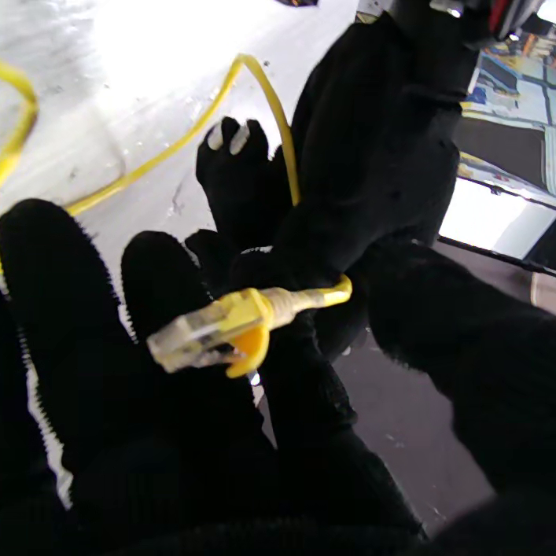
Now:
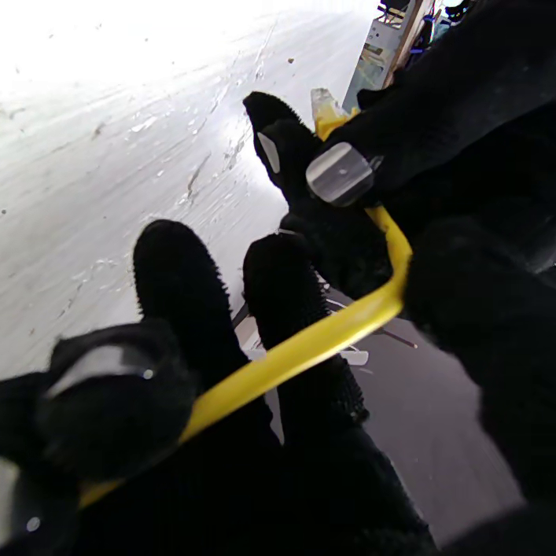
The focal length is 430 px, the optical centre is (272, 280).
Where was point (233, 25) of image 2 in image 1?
[197, 49]
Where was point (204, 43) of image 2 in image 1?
[168, 73]
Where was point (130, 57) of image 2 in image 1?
[94, 105]
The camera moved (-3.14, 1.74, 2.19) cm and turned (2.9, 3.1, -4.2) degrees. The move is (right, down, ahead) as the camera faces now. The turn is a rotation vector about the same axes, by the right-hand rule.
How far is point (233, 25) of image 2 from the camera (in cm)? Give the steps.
Same point in image 1: (197, 49)
Lens distortion: small
Corrected for the turn = (197, 49) rotated by (-2.9, -3.1, 4.2) degrees = (191, 69)
Shift in y = 69 − 25 = 44 px
Pixels from centre = 69 − 280 = -211 px
Depth = (focal length × move down − pixels from centre × move ahead) ÷ shift = (430 × 1.74 − (-211) × 2.19) ÷ 44 = (748.2 − (-462.09)) ÷ 44 = 1210.29 ÷ 44 = 27.5 cm
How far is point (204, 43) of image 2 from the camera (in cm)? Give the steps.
Same point in image 1: (168, 73)
Lens distortion: small
Corrected for the turn = (168, 73) rotated by (-2.9, -3.1, 4.2) degrees = (160, 89)
Shift in y = 89 − 43 = 46 px
Pixels from centre = 89 − 280 = -191 px
Depth = (focal length × move down − pixels from centre × move ahead) ÷ shift = (430 × 1.74 − (-191) × 2.19) ÷ 46 = (748.2 − (-418.29)) ÷ 46 = 1166.49 ÷ 46 = 25.4 cm
